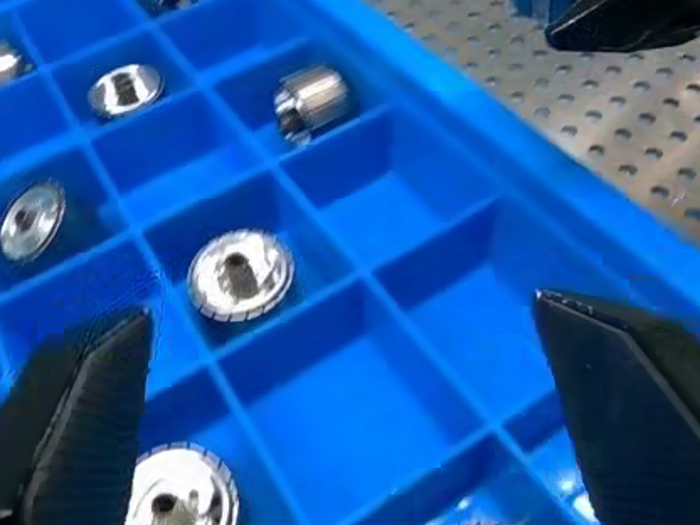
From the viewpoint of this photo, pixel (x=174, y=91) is 26.7 cm away.
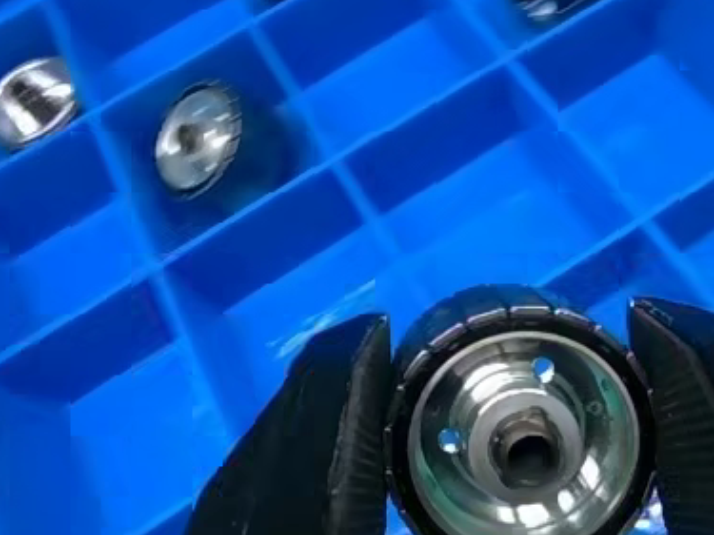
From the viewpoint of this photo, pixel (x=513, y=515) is 9.7 cm away.
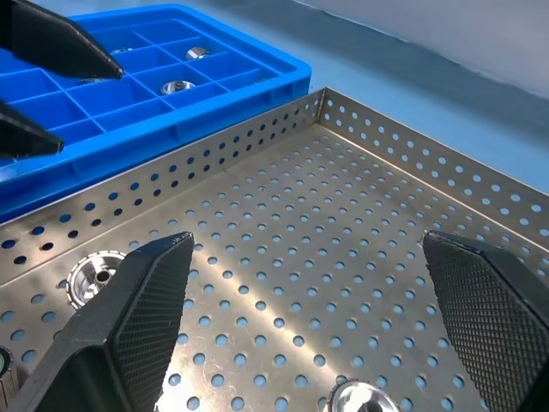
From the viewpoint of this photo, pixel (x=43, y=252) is 21.7 cm away.
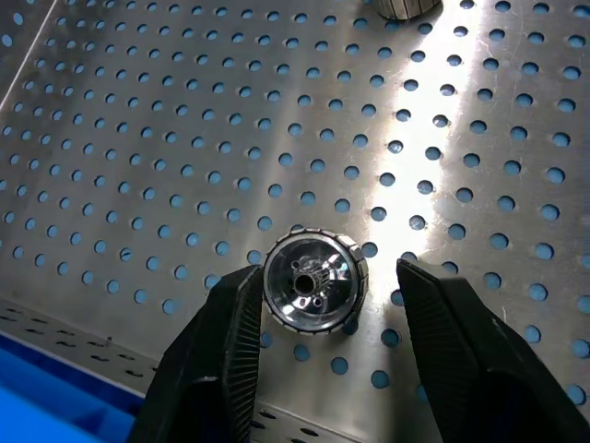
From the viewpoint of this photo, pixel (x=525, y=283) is 13.2 cm away.
